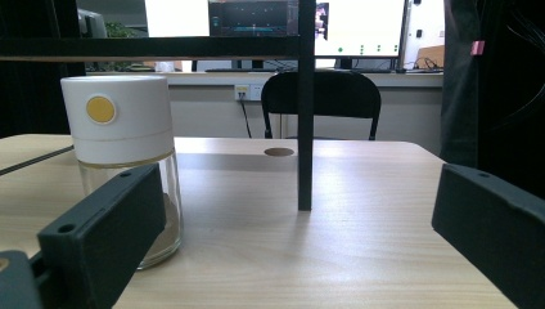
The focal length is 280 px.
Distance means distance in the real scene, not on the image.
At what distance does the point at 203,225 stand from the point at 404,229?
0.18 metres

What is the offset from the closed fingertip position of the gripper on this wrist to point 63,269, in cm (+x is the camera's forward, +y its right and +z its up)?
(-5.7, -5.1, -1.7)

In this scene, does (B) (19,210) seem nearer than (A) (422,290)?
No

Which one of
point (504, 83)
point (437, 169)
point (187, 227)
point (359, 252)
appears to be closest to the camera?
point (359, 252)

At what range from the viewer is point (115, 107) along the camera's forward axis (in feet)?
0.55

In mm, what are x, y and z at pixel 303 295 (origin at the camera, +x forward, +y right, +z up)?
(175, 20, -89)

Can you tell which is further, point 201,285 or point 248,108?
point 248,108

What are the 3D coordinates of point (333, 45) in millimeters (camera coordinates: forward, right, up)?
(1721, 380, 668)

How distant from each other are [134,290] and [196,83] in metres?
1.49

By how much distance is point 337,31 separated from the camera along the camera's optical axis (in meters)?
1.69

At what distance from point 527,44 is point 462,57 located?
20.5 cm

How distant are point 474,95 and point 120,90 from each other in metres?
1.38

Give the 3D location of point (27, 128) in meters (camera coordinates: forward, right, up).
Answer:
(1.304, -1.147, 0.122)

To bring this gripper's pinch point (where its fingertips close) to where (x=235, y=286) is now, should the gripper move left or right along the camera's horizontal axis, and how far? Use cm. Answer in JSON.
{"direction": "left", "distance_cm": 3.2}

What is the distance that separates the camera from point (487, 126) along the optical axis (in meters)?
1.18

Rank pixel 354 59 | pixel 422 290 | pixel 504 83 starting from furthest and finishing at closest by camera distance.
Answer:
pixel 354 59, pixel 504 83, pixel 422 290

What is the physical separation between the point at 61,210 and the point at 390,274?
0.32 metres

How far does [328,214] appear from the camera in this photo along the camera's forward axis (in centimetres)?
27.3

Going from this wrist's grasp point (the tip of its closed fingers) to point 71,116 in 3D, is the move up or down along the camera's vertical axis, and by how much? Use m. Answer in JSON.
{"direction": "up", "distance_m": 0.030}

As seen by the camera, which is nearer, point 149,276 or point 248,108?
point 149,276

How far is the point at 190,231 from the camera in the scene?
245 millimetres

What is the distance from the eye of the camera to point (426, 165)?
410mm

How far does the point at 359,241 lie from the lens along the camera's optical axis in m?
0.23

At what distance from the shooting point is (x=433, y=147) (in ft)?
4.90

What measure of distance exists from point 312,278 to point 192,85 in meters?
1.53

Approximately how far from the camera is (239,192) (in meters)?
0.32

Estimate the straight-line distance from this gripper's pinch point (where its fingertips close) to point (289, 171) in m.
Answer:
0.28
